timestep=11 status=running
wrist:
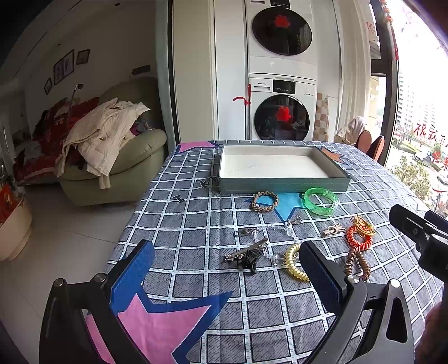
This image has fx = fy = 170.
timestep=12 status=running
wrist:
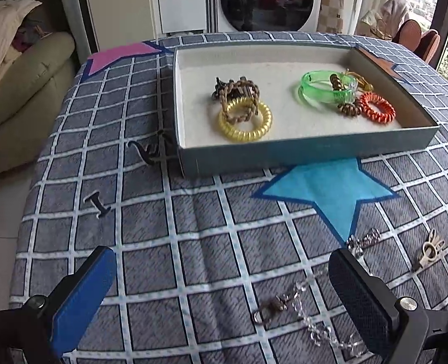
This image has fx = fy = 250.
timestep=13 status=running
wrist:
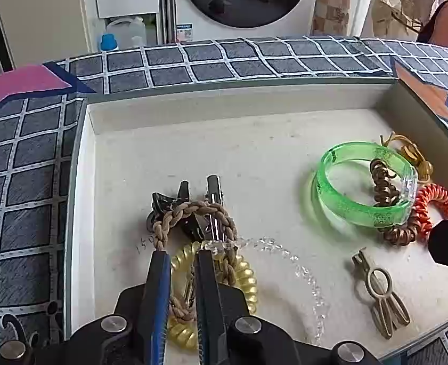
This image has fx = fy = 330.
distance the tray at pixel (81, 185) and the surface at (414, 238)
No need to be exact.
Looks like 22 cm.
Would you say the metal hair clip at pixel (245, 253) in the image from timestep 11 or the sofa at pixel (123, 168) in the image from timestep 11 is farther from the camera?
the sofa
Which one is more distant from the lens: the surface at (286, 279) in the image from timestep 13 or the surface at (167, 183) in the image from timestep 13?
The surface at (167, 183) in the image from timestep 13, I'd say.
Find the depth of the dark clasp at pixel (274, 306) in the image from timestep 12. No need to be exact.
It's roughly 15 cm from the lens.
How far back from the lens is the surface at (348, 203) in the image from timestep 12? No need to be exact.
That's 20 cm.
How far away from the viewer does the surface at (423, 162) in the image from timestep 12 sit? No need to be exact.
Roughly 23 cm.
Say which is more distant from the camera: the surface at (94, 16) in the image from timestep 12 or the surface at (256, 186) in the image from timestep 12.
The more distant is the surface at (94, 16) in the image from timestep 12.
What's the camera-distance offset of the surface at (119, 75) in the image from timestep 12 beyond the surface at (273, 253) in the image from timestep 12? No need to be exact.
That's about 17 cm.
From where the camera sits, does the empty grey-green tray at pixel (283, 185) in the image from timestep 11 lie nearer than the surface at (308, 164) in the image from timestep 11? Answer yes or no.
yes
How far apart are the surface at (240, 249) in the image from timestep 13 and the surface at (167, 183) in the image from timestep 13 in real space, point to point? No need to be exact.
Somewhere around 7 cm.
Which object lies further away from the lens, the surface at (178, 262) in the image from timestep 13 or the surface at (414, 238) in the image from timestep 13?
The surface at (414, 238) in the image from timestep 13 is farther.
